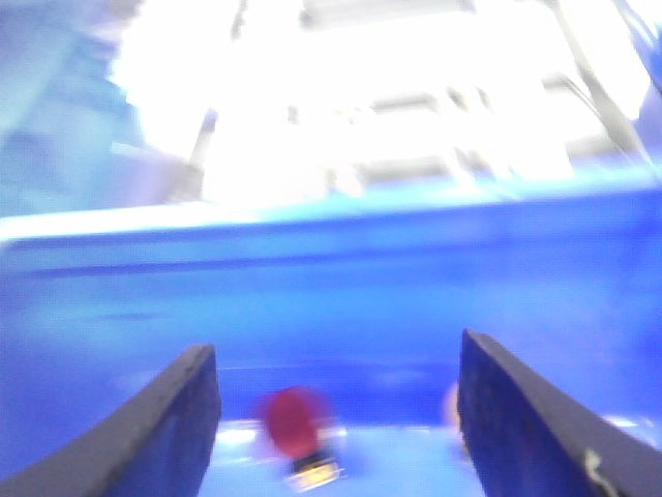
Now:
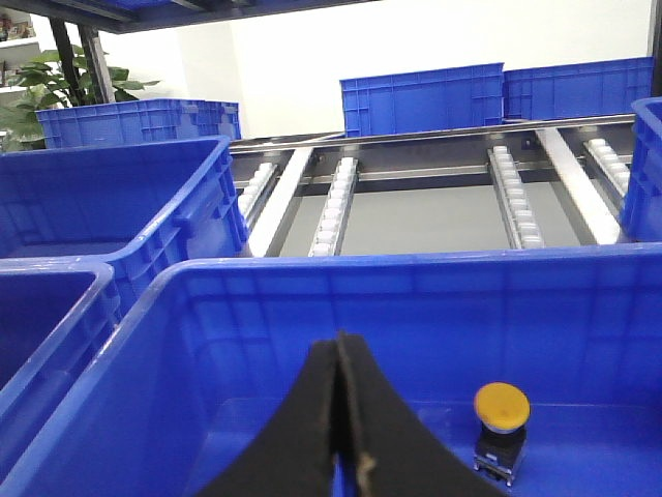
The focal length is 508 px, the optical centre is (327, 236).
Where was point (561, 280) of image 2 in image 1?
[591, 226]
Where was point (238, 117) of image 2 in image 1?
out of view
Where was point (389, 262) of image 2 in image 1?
[330, 215]
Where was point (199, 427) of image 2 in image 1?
hidden
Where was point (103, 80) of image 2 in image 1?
out of view
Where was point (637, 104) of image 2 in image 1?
out of view
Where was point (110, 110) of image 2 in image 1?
out of view
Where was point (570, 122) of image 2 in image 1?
out of view
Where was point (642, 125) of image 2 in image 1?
out of view
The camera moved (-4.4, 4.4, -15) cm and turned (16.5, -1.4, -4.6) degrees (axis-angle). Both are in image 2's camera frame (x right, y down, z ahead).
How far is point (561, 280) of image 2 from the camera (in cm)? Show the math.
In image 1: (591, 226)
Lens distortion: small
Corrected for the turn = (591, 226) rotated by (-16.5, 1.4, 4.6) degrees = (613, 400)
Shift in y = 400 - 280 = 120 px
Pixels from centre = 400 - 236 = 164 px
Depth = (focal length * move down - pixels from centre * move ahead) / shift = (508 * 4.4 - 164 * (-15)) / 120 = (2235.2 - (-2460)) / 120 = 4695.2 / 120 = 39.1 cm
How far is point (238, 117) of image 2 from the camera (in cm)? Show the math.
In image 1: out of view, so can't triangulate
Depth ≈ 210.1 cm
